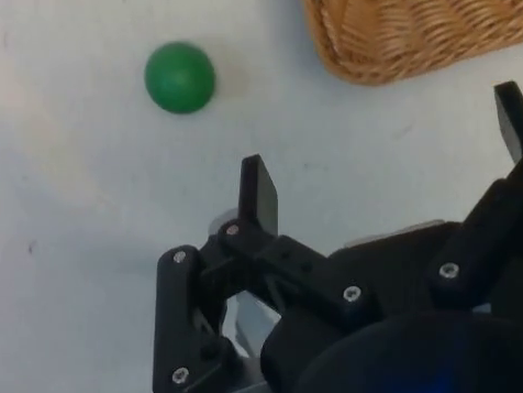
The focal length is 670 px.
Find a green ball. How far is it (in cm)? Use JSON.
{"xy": [179, 73], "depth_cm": 39.8}
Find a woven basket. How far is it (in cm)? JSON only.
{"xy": [391, 15], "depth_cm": 38.9}
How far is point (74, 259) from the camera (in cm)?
53.3
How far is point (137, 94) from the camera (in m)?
0.446
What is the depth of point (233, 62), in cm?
43.4
